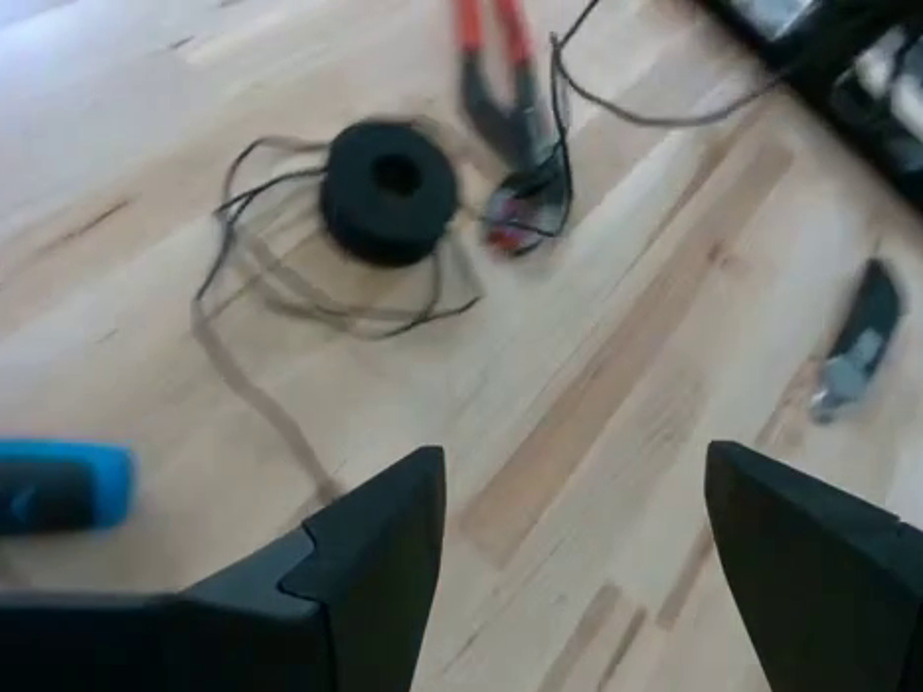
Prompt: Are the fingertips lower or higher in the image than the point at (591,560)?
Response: higher

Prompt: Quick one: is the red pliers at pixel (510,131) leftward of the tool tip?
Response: yes

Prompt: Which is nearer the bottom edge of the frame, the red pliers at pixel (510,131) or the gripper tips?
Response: the gripper tips

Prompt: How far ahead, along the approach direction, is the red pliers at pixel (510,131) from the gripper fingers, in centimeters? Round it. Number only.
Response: 33

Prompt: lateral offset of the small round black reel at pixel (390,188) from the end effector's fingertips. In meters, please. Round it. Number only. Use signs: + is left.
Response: 0.07

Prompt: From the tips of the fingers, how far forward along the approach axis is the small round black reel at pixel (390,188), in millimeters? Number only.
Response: 238

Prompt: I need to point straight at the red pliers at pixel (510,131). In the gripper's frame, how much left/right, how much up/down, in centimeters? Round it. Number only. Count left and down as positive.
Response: [1, -5]

